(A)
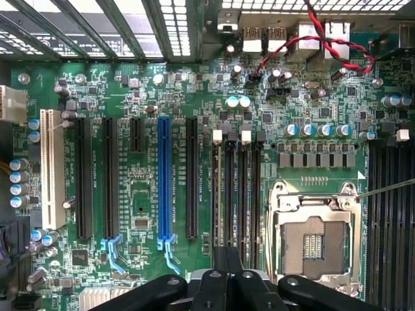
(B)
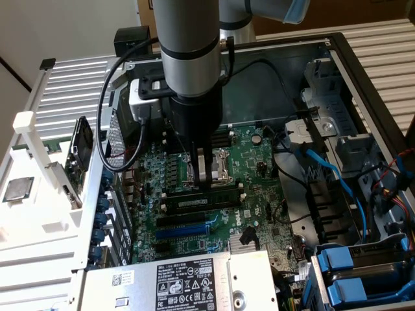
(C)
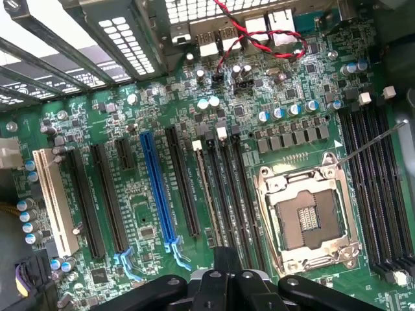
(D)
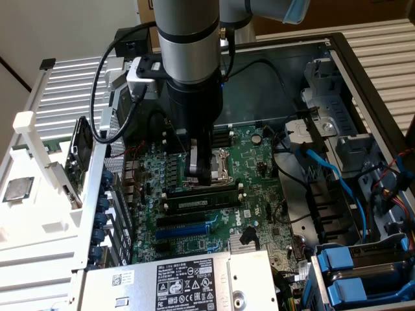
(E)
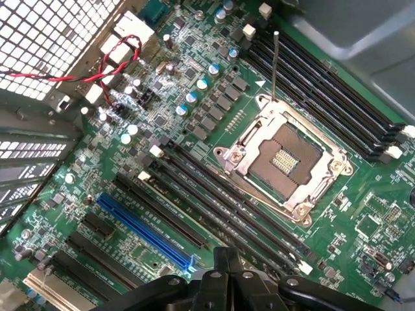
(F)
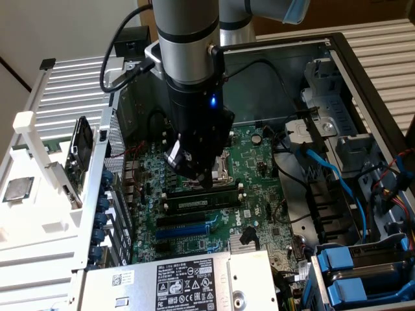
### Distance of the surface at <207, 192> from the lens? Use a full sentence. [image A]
Relative to the camera, the surface at <207, 192> sits at a depth of 0.198 m.

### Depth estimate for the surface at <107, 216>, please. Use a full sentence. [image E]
Relative to the camera, the surface at <107, 216> sits at a depth of 0.212 m.

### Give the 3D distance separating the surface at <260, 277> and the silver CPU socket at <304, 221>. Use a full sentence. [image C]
The 3D distance between the surface at <260, 277> and the silver CPU socket at <304, 221> comes to 0.124 m.

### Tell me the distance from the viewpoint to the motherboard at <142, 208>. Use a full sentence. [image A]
The camera's distance to the motherboard at <142, 208> comes out to 0.197 m.

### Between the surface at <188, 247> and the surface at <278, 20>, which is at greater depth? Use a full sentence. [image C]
Comparing the surface at <188, 247> with the surface at <278, 20>, the object at greater depth is the surface at <188, 247>.

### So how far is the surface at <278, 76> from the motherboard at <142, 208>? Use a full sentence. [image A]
The vector from the surface at <278, 76> to the motherboard at <142, 208> has a length of 0.142 m.

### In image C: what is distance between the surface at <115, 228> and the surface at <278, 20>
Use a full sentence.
The direct distance between the surface at <115, 228> and the surface at <278, 20> works out to 0.201 m.

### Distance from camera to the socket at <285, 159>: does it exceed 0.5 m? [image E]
No.

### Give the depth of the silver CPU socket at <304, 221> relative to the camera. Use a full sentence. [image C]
The camera sees the silver CPU socket at <304, 221> at a depth of 0.216 m.

